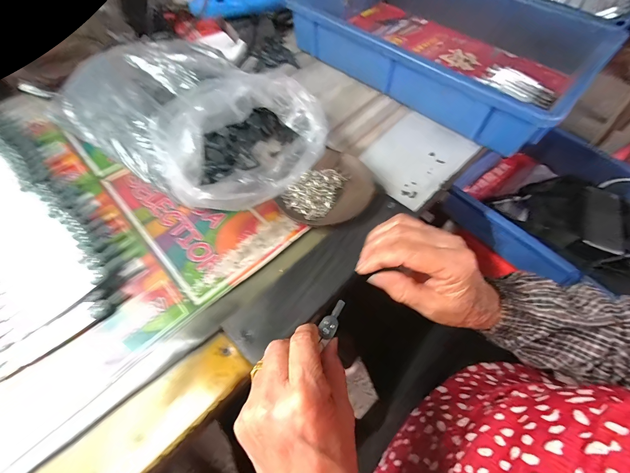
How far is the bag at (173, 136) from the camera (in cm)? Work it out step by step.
Edge pixels: (92, 56), (292, 184)
Real size ≈ 29.4 cm
Size in the image = √((292 − 92)² + (184 − 56)²) = 237 px
Focal length ≈ 290 px
Distance = focal length × real size ÷ size in the image = 290 × 29.4 ÷ 237 = 36.0 cm
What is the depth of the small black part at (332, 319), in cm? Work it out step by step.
Edge pixels: (338, 300), (322, 340)
Real size ≈ 3.6 cm
Size in the image = √((338 − 322)² + (340 − 300)²) = 43 px
Distance = focal length × real size ÷ size in the image = 290 × 3.6 ÷ 43 = 24.3 cm
